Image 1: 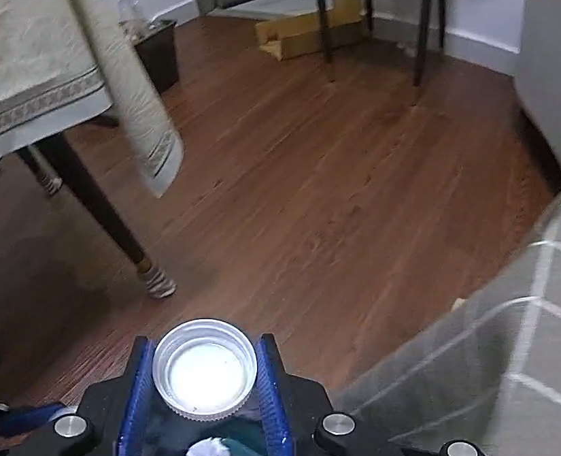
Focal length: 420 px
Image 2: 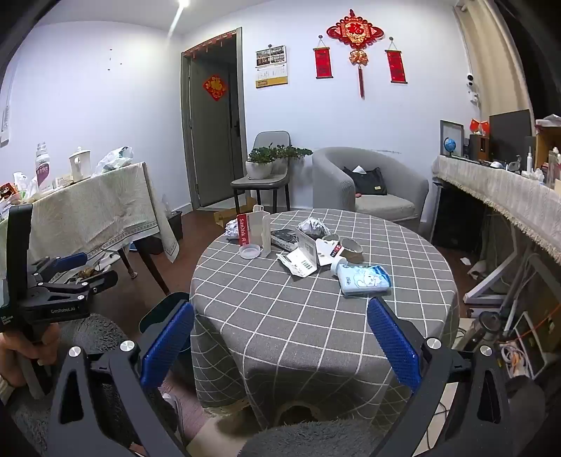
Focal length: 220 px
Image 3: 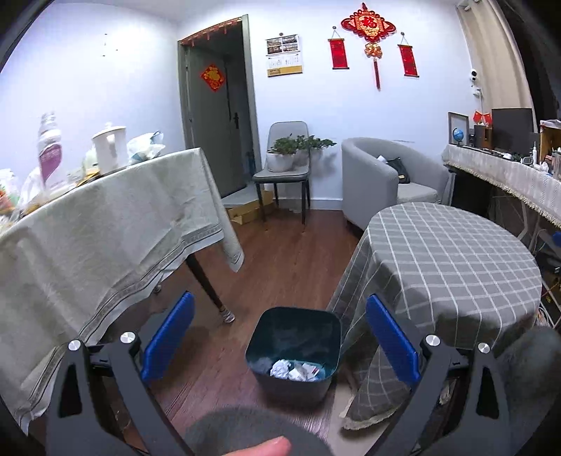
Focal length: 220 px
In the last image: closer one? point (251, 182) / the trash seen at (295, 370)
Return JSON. {"result": "trash seen at (295, 370)"}
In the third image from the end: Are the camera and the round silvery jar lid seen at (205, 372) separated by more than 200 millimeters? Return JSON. {"result": false}
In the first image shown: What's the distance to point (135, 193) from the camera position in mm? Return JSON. {"result_mm": 1012}
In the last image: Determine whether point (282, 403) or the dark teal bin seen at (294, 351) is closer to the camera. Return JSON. {"result": "point (282, 403)"}
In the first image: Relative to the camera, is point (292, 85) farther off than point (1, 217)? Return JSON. {"result": true}
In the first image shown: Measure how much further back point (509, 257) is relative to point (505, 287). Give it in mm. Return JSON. {"result_mm": 637}
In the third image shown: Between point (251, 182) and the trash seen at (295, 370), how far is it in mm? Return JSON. {"result_mm": 2983}
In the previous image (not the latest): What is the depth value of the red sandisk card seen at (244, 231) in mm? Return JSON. {"result_mm": 406}
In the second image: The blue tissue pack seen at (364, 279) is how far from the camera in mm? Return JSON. {"result_mm": 276}
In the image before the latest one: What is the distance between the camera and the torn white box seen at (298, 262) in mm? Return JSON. {"result_mm": 366}
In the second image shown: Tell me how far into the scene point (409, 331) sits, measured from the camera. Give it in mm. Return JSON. {"result_mm": 74}
